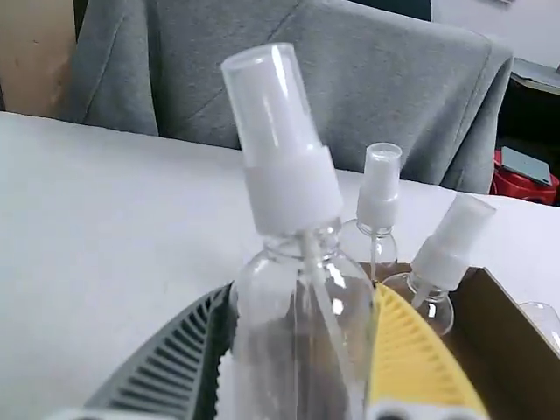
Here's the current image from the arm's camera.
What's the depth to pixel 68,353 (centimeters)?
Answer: 24.6
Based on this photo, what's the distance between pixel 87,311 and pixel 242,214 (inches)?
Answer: 6.6
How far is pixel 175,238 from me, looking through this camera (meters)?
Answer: 0.348
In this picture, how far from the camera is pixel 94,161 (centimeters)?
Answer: 42.0
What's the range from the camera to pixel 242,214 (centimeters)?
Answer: 39.3
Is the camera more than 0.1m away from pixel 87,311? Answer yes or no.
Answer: Yes.
